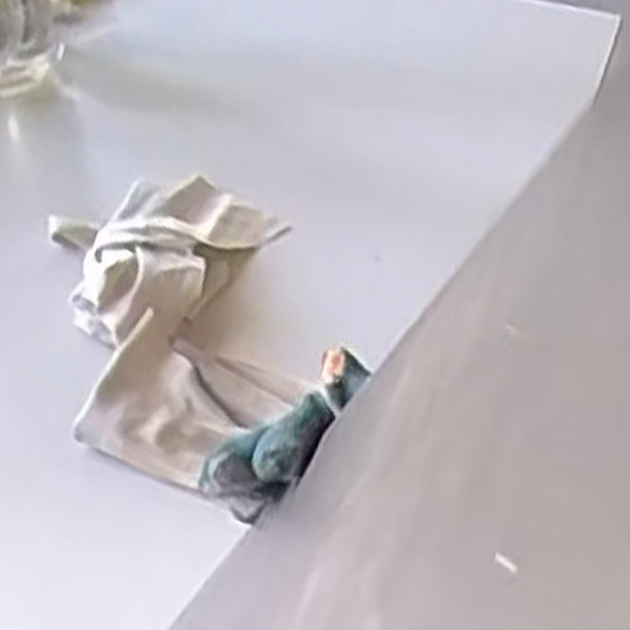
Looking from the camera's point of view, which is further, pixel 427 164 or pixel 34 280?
pixel 427 164

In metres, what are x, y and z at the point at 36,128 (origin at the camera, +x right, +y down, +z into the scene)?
(-0.241, -0.163, 1.054)

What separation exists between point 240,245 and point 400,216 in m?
0.262

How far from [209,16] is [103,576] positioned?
739 mm

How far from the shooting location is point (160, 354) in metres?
0.829

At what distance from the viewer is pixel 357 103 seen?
1.069 meters

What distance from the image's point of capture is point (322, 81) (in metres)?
1.063

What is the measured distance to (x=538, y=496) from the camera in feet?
1.274

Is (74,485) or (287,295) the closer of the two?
(74,485)

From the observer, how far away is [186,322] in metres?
0.860

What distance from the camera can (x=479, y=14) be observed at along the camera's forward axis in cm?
118.0

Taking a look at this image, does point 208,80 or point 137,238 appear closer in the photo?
point 137,238

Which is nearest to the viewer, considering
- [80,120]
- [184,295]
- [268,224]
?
[184,295]

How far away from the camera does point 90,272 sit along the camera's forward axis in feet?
2.864

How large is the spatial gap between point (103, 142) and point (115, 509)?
1.352ft

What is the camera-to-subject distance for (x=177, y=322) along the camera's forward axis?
858 millimetres

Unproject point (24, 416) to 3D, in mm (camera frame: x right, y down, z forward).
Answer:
(-191, 67, 812)

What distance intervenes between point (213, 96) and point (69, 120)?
0.130 metres

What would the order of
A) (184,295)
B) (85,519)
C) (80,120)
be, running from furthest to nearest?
(80,120) → (184,295) → (85,519)

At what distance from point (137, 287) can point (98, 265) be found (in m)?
0.044

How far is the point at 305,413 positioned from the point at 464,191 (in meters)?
0.645

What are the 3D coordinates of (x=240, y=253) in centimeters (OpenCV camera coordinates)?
(-5.7, -4.8, 92.0)

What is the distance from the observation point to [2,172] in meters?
1.011
